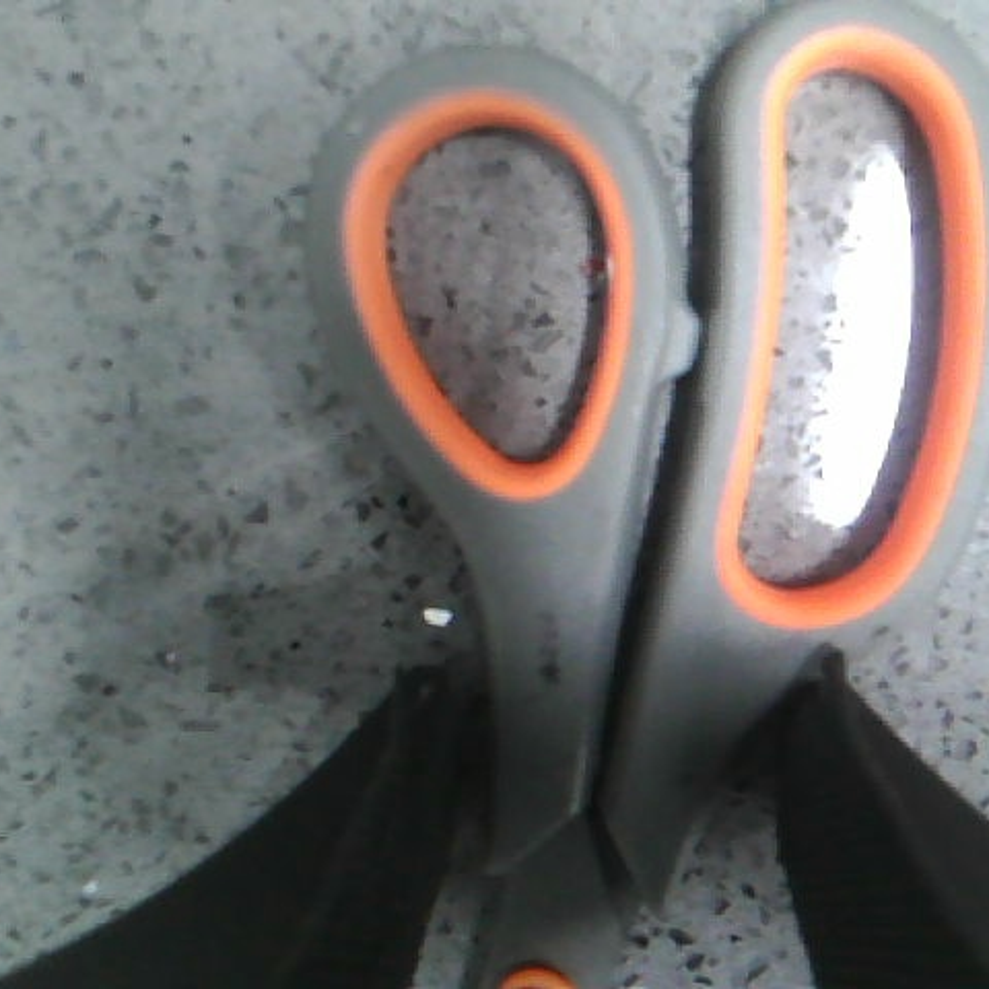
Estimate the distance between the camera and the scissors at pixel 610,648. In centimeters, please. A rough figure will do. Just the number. 12
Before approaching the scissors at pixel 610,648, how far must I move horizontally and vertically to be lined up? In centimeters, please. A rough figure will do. left: 0 and up: 1
